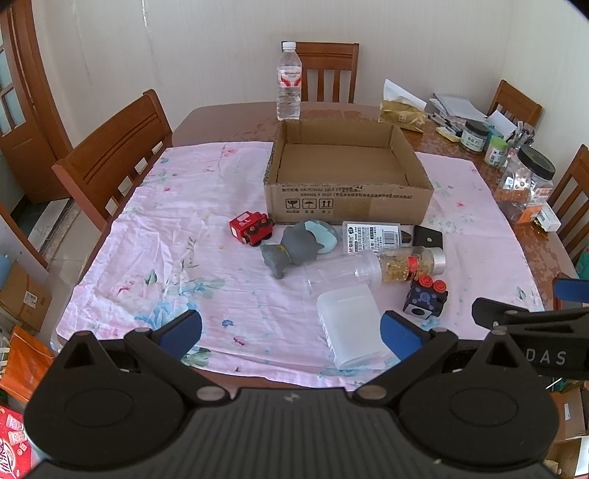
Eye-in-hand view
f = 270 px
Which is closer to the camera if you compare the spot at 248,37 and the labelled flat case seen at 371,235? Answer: The labelled flat case seen at 371,235.
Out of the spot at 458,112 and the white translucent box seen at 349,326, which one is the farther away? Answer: The spot at 458,112.
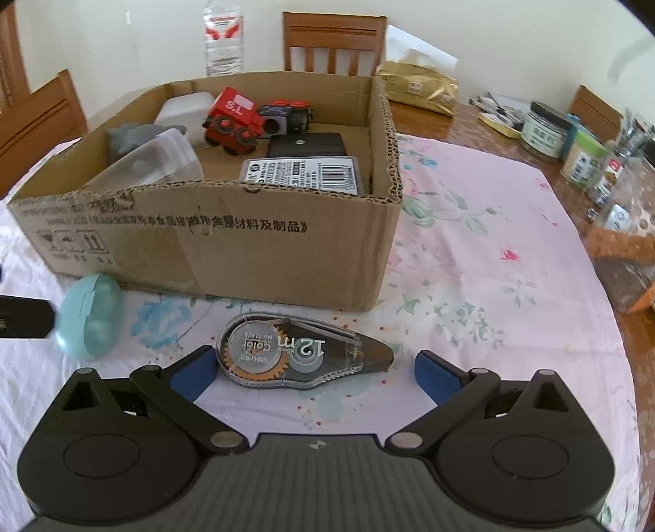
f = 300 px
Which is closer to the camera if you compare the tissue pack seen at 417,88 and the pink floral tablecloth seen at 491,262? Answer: The pink floral tablecloth.
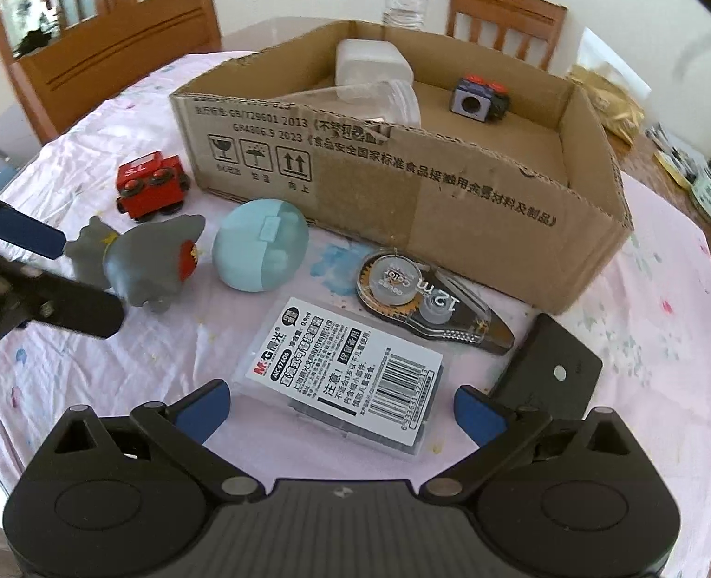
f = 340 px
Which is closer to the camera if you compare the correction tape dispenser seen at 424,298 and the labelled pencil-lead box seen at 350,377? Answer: The labelled pencil-lead box.
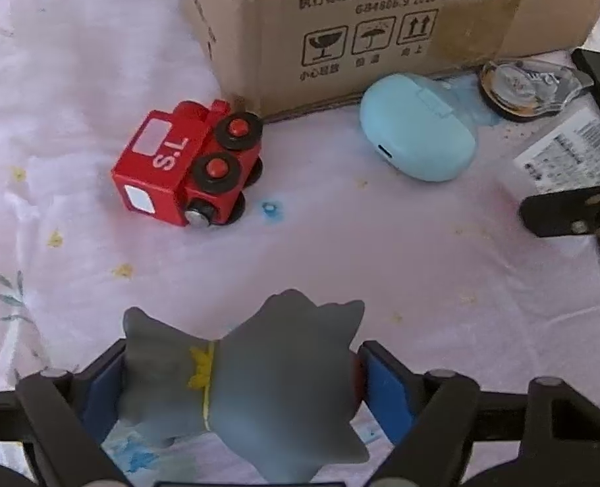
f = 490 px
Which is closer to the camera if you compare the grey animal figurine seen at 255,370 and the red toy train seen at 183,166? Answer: The grey animal figurine.
